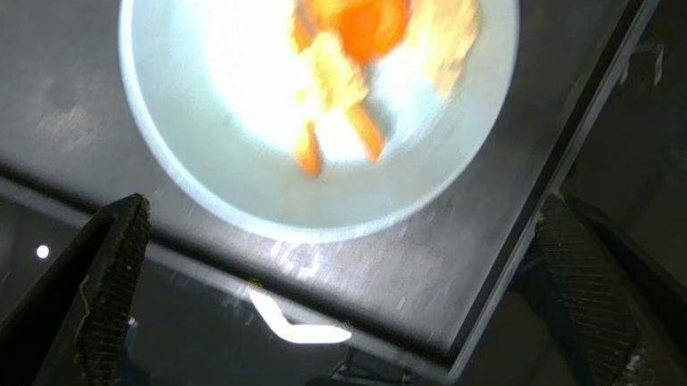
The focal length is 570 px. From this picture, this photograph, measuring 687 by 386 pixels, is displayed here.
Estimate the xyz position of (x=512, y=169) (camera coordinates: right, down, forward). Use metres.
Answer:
(0.060, -0.008, 0.213)

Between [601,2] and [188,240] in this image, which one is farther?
[188,240]

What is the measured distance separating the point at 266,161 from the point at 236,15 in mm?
54

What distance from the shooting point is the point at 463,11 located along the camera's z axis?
0.656 feet

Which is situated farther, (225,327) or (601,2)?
(225,327)

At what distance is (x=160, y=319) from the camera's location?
248 mm

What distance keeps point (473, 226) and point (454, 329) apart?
1.70 inches

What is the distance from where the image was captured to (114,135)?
9.22 inches

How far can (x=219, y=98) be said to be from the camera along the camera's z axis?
0.711 feet

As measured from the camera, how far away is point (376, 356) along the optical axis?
0.775 feet

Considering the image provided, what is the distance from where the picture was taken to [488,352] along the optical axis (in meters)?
0.233

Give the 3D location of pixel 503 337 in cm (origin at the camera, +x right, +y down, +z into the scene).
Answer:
(6.3, 5.8, 23.0)

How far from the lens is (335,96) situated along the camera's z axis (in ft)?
0.708

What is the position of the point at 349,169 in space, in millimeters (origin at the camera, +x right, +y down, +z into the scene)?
(1, -9, 220)

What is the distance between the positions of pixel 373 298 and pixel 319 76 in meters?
0.090

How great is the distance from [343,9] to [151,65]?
70 millimetres

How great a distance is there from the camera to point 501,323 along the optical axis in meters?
0.229

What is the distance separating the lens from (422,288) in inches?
8.94

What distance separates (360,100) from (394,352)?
0.334 feet

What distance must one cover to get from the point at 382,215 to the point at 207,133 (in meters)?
0.071
